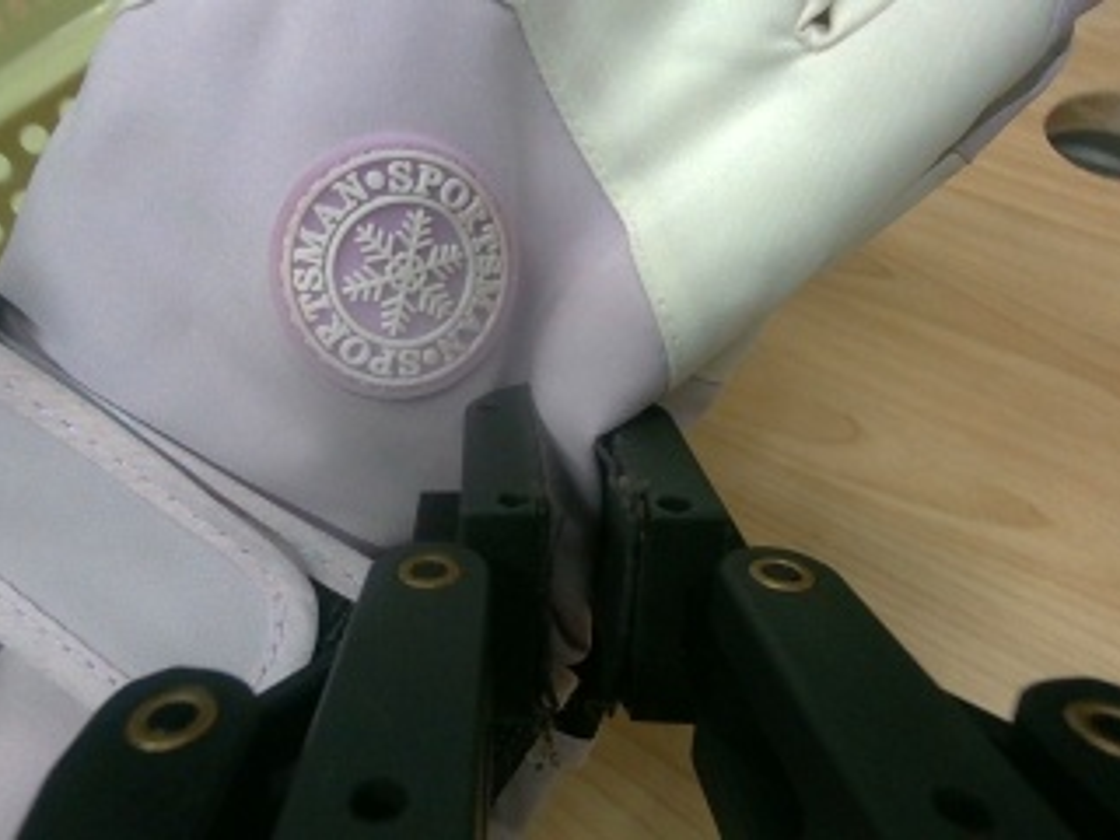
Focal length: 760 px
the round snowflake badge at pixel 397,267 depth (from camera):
8.9 cm
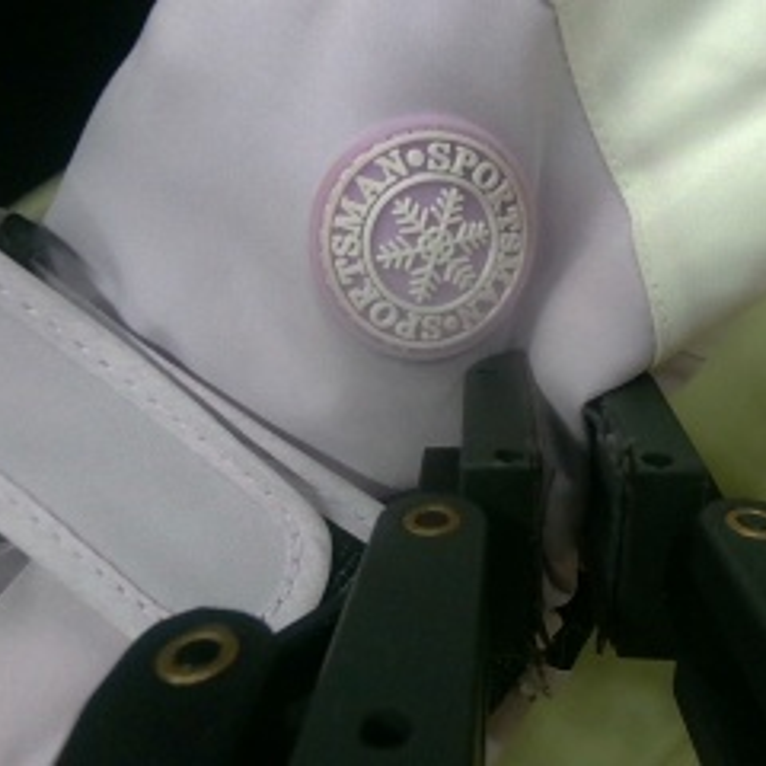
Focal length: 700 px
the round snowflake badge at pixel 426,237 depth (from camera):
9.1 cm
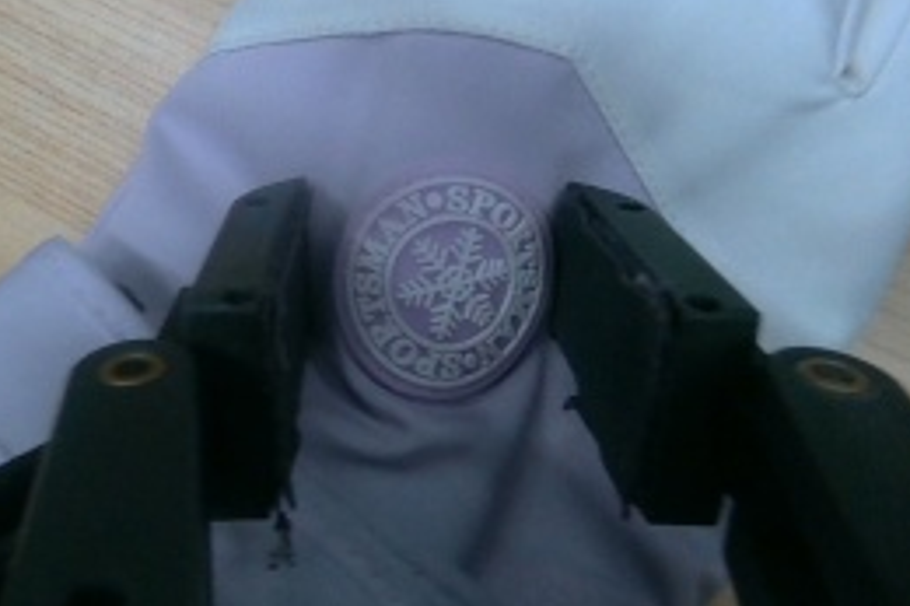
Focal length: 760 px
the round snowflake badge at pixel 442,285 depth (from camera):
9.5 cm
